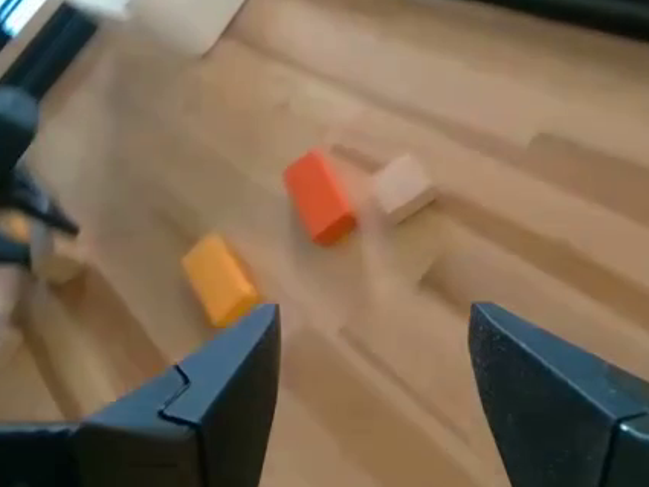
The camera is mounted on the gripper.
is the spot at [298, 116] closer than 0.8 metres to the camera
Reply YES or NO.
YES
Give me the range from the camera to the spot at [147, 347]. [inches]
14
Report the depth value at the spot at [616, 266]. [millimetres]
233
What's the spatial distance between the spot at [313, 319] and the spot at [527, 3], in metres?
0.24
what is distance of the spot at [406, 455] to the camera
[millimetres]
242
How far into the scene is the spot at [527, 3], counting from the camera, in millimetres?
309
